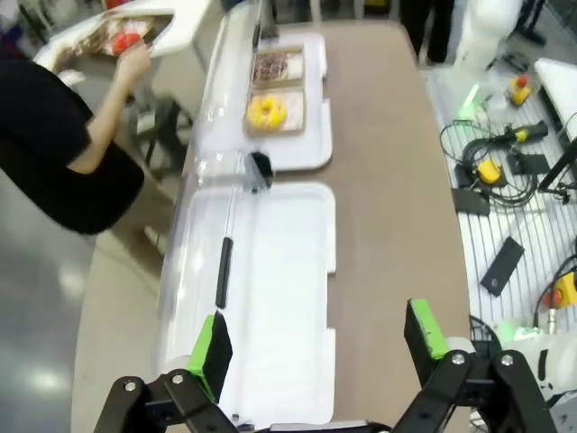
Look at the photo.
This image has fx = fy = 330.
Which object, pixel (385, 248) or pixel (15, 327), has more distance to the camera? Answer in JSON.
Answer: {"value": "pixel (15, 327)"}
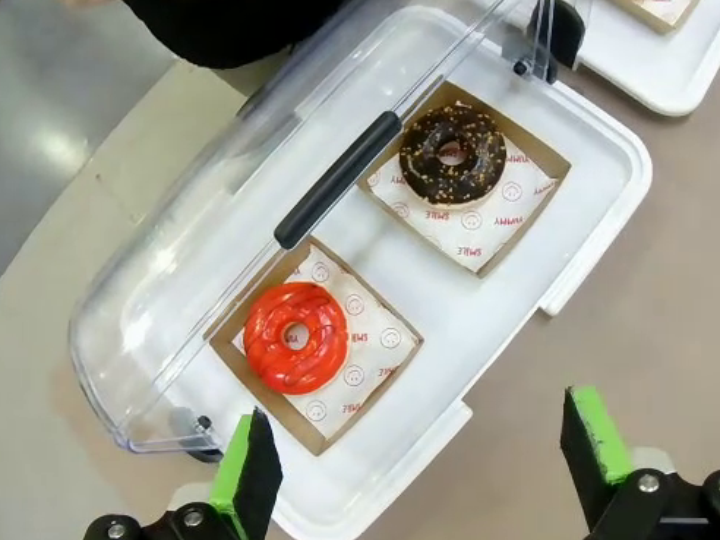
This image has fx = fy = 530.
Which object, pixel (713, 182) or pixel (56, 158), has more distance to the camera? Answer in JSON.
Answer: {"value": "pixel (56, 158)"}
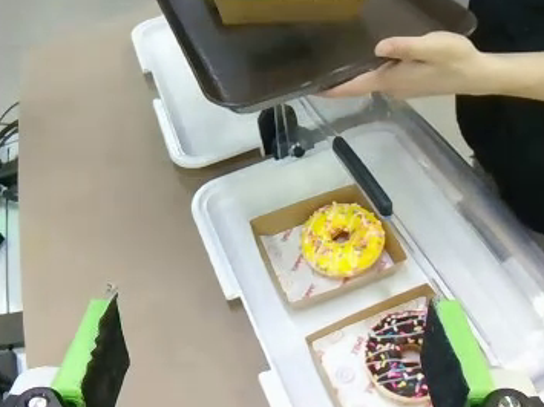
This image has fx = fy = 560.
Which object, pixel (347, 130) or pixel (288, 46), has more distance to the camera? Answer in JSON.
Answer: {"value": "pixel (347, 130)"}
